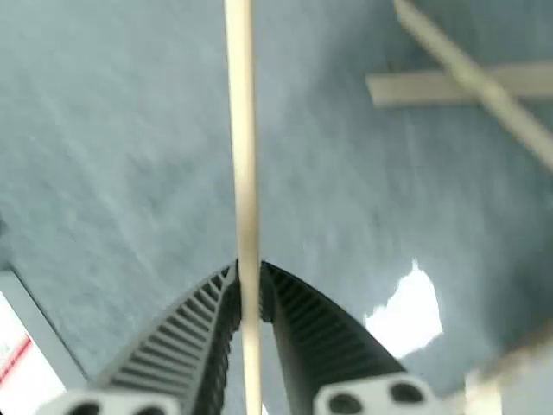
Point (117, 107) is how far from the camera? Around 297 mm
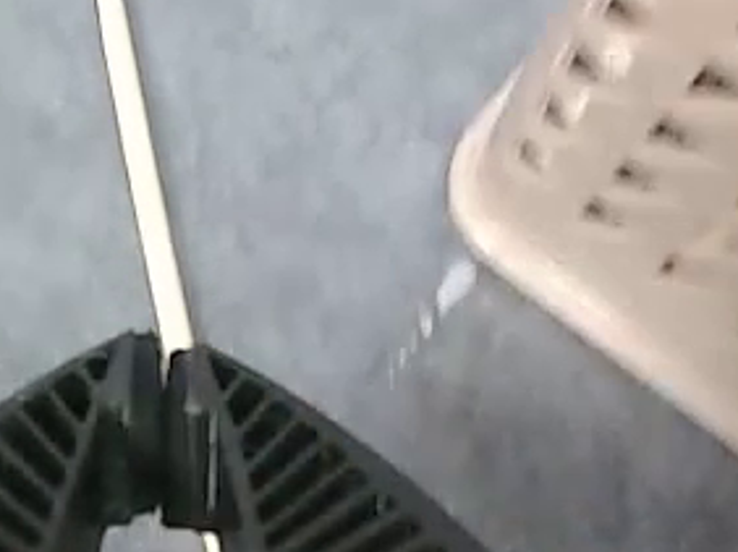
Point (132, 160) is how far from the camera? Around 230 mm
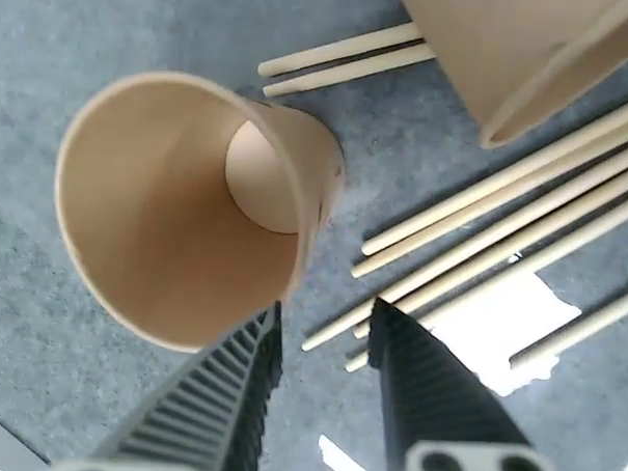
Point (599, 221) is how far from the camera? Around 169 mm
